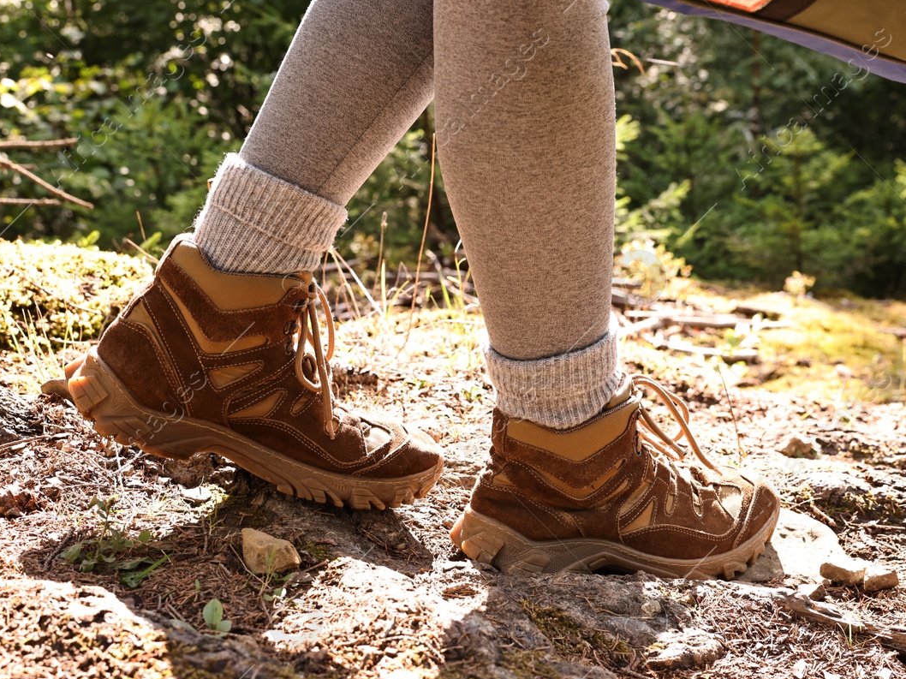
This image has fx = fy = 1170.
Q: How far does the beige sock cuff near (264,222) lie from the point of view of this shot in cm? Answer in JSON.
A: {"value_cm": 89.5}
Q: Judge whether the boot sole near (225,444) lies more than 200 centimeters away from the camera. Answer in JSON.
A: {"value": false}
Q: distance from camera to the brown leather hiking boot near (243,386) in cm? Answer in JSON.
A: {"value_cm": 96.1}
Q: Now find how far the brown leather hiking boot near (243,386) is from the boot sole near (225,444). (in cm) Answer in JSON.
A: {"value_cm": 5.1}
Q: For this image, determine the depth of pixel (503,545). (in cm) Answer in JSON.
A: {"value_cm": 97.3}
